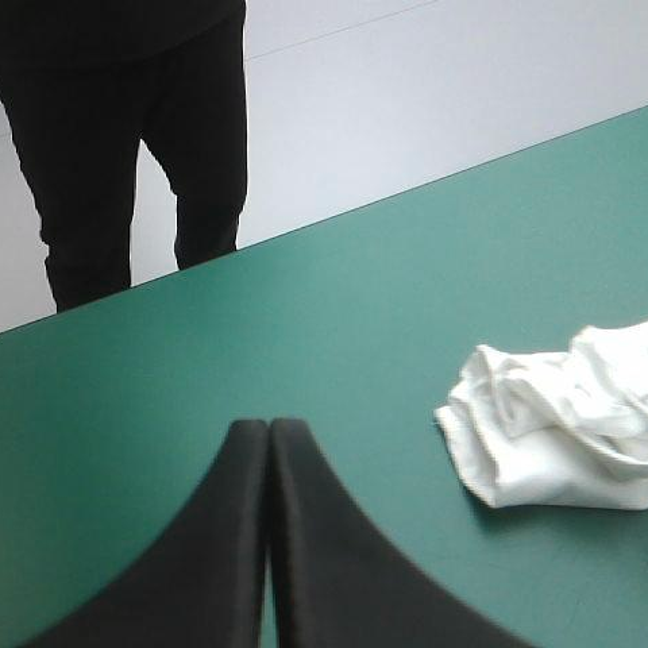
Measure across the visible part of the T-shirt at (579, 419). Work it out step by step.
Real size ≈ 12.4 cm
Endpoints: (567, 351), (595, 507)
Size in the image = √((595 - 567)² + (507 - 351)²) = 158 px
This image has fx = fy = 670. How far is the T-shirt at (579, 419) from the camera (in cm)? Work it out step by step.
Depth = focal length × real size / size in the image = 670 × 12.4 / 158 = 52.6 cm
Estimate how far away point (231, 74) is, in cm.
104.9
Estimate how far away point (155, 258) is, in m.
2.042
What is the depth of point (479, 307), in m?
0.657
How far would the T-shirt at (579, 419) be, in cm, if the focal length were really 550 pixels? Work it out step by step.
Depth = focal length × real size / size in the image = 550 × 12.4 / 158 = 43.2 cm
